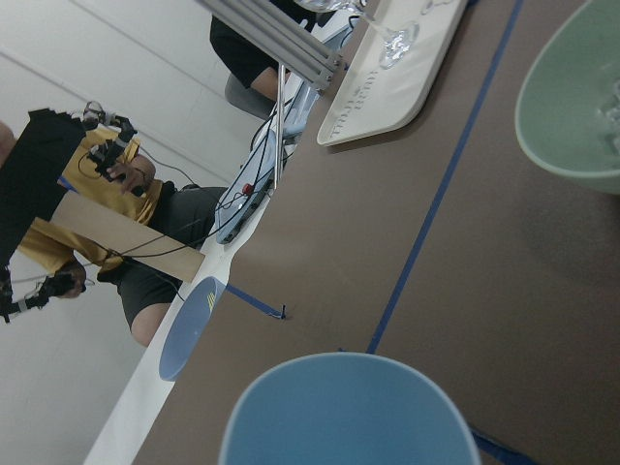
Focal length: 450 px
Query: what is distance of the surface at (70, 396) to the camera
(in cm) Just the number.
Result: 234.1
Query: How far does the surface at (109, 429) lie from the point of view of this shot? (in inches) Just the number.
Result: 48.4
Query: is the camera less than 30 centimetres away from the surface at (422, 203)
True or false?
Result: false
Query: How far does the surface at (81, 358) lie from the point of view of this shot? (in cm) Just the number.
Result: 235.8
